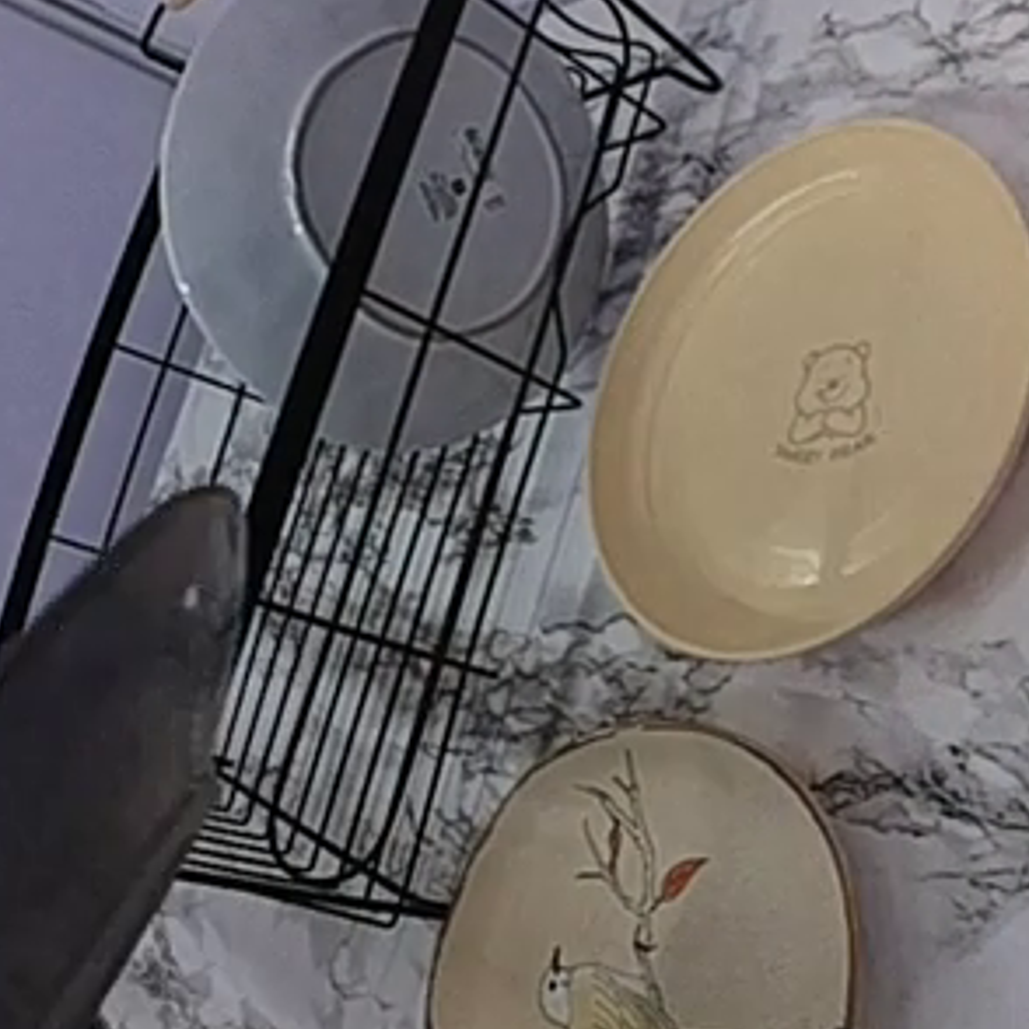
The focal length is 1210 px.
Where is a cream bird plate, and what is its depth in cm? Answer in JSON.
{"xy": [645, 939], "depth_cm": 38.7}
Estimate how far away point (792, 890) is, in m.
0.341
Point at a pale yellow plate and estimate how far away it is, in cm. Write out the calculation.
Position in the image: (827, 358)
Opposite edges: (690, 648), (947, 134)
Size in the image = √((947 - 690)² + (648 - 134)²) = 575 px
True size ≈ 19.4 cm
Distance from the camera = focal length · true size / size in the image = 1210 · 19.4 / 575 = 40.8 cm
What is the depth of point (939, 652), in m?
0.346
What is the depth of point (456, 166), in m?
0.477
